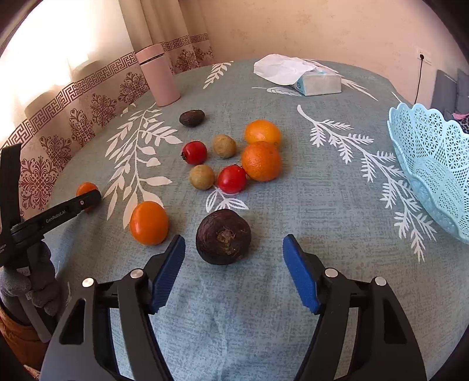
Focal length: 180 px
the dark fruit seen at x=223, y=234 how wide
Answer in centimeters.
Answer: I'd estimate 4.0 centimeters.
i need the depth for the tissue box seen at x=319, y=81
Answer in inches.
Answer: It's roughly 10.1 inches from the lens.
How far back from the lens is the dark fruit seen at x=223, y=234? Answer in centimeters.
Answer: Maybe 12.6 centimeters.
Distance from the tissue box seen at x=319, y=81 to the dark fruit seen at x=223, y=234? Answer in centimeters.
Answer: The distance is about 31.4 centimeters.
